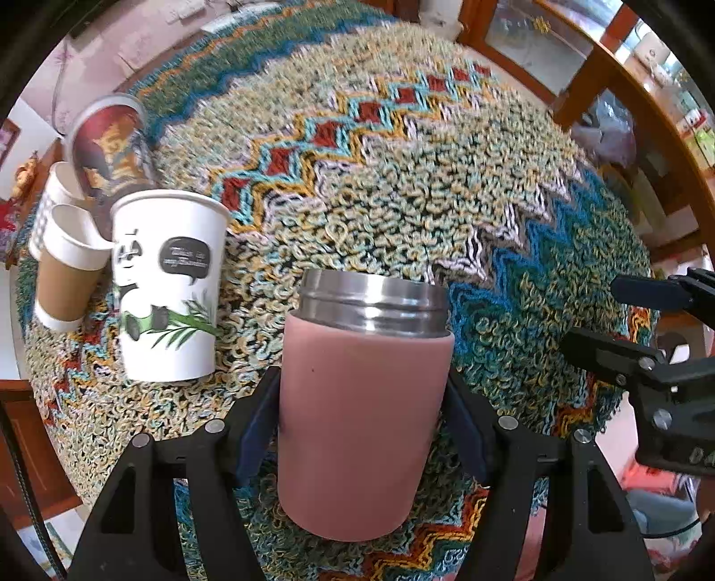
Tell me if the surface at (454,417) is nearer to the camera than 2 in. Nope
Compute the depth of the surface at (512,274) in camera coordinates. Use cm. 15.7 cm
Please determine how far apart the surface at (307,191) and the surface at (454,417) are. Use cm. 15.0 cm
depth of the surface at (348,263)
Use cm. 15.6 cm
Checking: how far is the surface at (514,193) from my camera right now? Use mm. 166 mm
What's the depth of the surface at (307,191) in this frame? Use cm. 16.4 cm
